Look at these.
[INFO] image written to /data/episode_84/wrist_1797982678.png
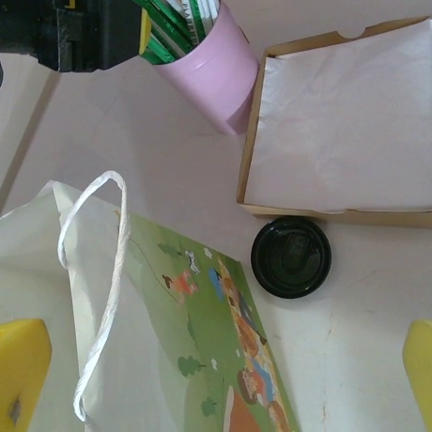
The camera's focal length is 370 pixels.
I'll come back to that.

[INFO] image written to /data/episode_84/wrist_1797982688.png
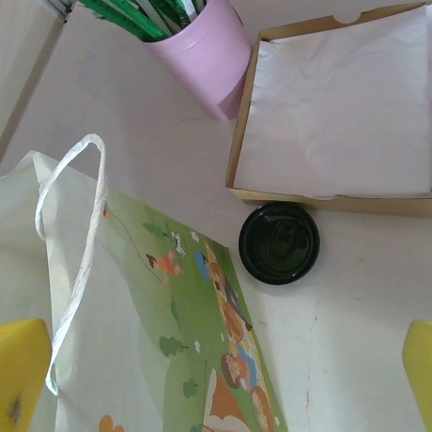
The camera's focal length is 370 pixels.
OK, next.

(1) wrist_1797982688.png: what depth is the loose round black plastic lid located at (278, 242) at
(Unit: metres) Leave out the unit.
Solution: 0.409
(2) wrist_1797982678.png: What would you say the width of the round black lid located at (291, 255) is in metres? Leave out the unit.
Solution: 0.090
